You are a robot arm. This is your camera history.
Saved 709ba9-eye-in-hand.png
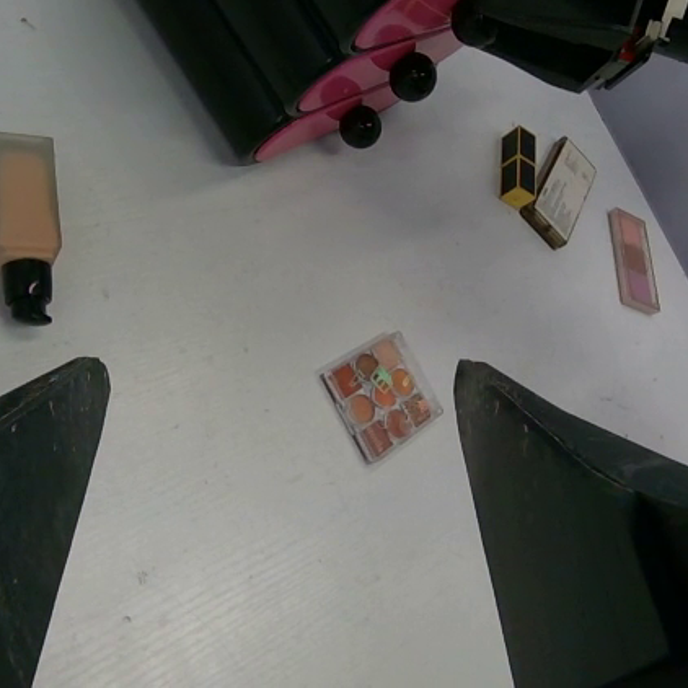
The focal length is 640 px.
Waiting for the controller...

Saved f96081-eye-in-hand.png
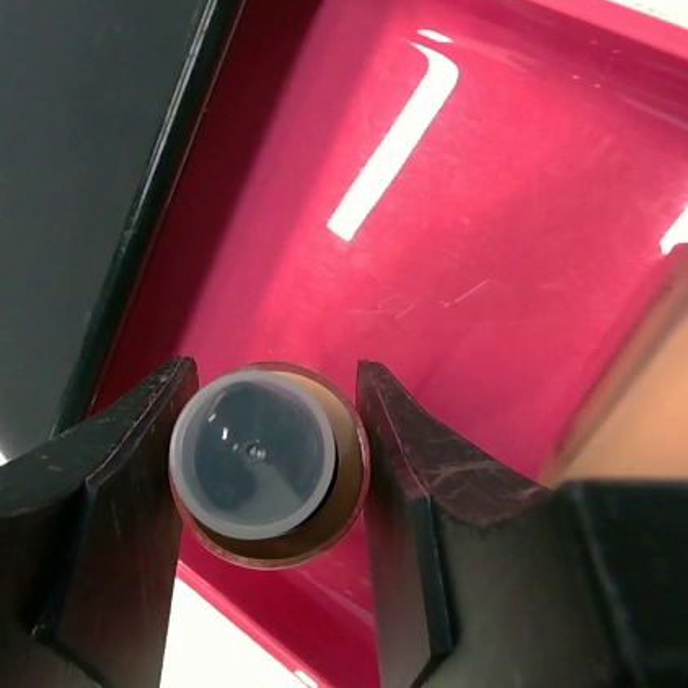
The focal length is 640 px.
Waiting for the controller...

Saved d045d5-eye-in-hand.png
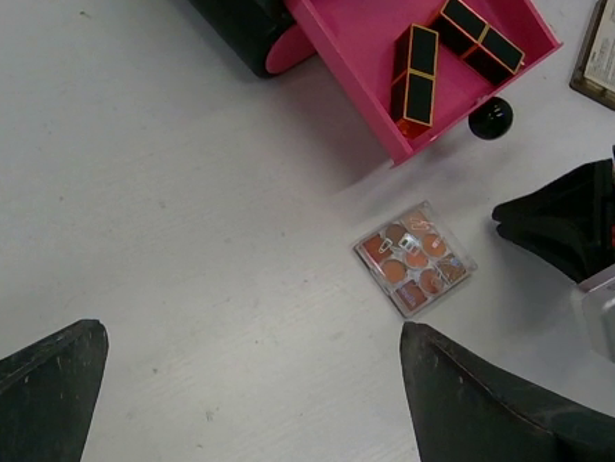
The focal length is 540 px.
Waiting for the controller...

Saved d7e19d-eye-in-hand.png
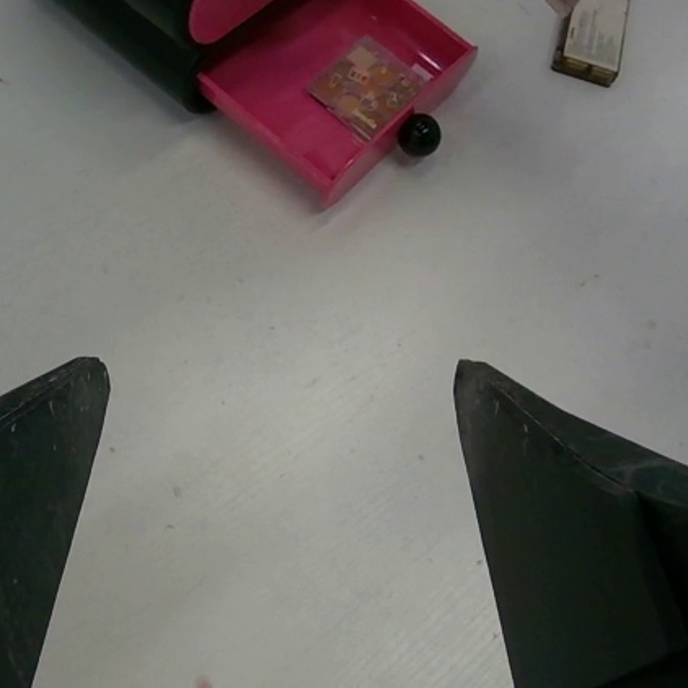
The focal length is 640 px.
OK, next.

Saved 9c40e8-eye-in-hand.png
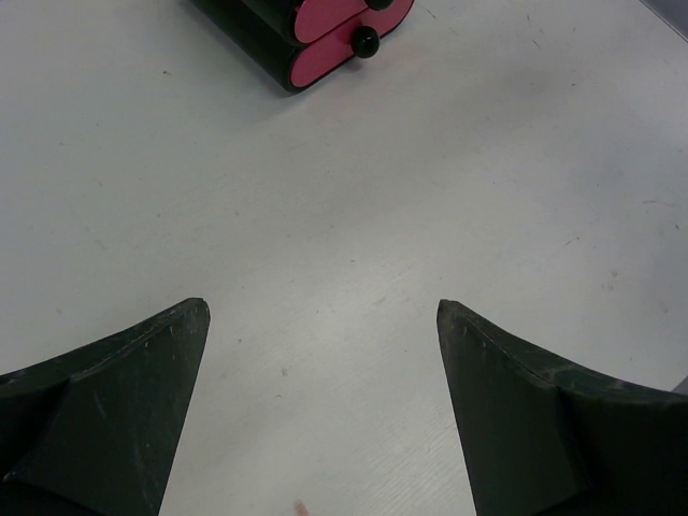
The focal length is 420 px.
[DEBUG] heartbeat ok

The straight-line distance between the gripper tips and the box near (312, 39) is 0.31 m.
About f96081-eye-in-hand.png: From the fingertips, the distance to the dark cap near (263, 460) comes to 0.05 m.
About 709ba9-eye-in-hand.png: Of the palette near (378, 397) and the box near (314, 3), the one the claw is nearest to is the box.
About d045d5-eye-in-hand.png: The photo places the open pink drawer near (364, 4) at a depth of 0.39 m.
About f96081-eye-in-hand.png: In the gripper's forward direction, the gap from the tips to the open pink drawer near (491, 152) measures 0.05 m.
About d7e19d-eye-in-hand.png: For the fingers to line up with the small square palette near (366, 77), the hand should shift 0.05 m right.
